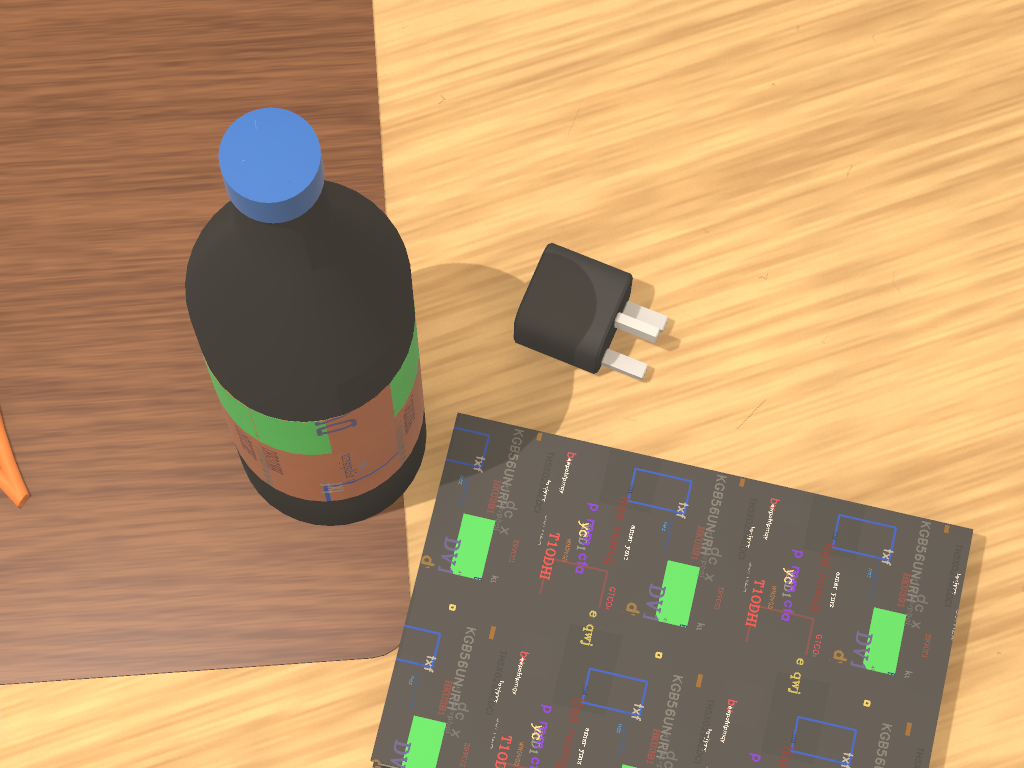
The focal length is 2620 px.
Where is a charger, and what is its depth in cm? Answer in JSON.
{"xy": [582, 313], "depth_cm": 103.6}
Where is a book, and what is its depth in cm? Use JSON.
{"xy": [664, 618], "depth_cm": 101.9}
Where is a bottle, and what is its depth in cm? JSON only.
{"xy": [308, 328], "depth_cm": 84.4}
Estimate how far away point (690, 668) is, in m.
1.01
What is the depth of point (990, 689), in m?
1.03
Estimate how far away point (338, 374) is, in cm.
86.4
